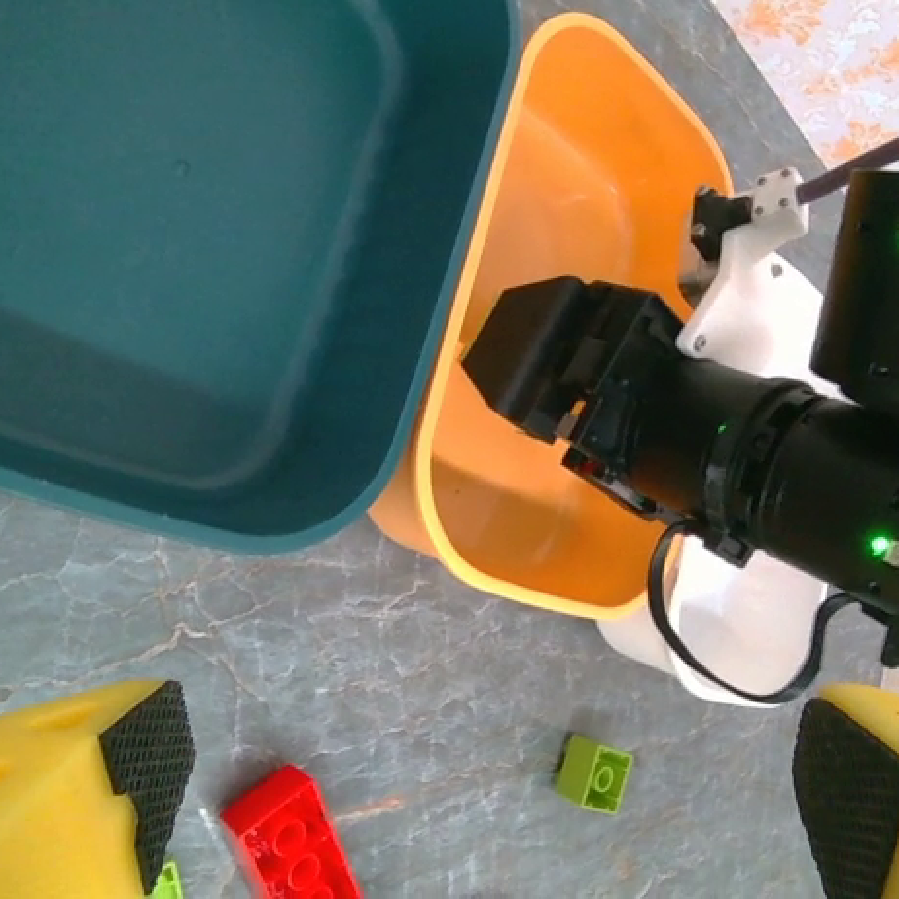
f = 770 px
> To line up with the red lego located at x=302, y=841, should the gripper slide right or left?
left
> left or right: which way does the red lego located at x=302, y=841 go to reach the green lego located at x=592, y=773?
right
